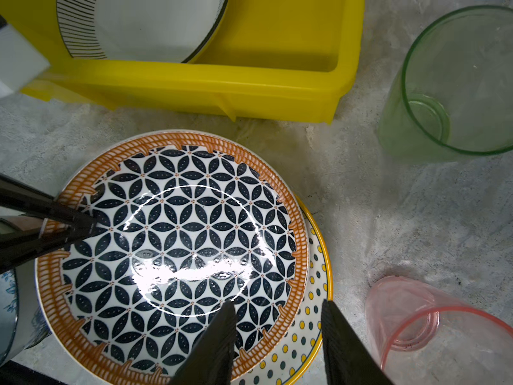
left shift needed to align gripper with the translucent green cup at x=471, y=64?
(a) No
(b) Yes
(a)
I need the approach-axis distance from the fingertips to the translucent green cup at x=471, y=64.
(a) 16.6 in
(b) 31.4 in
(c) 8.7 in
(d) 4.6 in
(d)
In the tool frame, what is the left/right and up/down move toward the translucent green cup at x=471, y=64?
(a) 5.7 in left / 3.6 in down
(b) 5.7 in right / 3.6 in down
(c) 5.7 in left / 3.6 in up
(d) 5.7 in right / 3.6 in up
(d)
